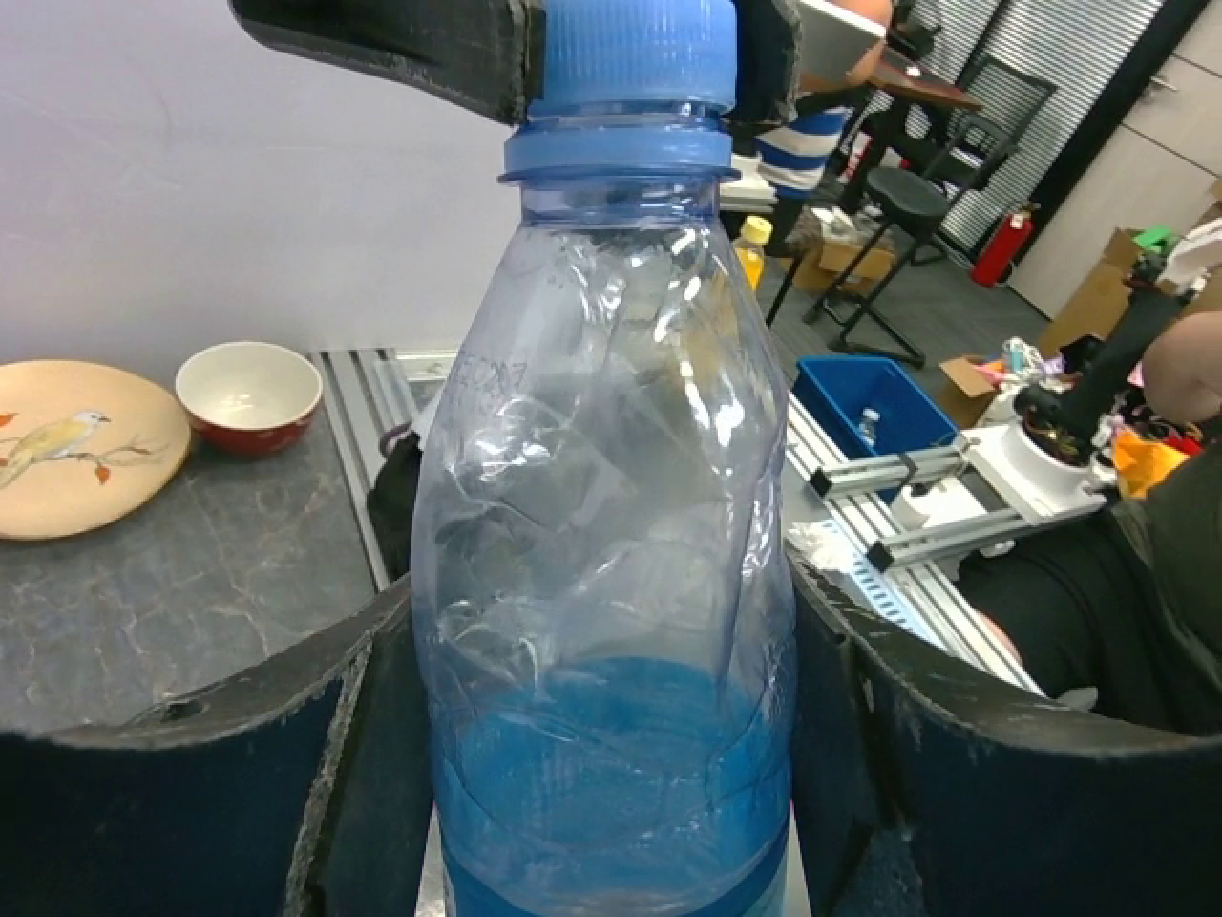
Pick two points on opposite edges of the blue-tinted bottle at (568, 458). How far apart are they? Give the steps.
Actual size ≈ 5.0 cm
Opposite edges: (422, 458), (783, 458)
Apparent size = 783 − 422 = 361 px
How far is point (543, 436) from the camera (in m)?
0.095
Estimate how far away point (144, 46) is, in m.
0.543
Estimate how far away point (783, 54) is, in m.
0.102
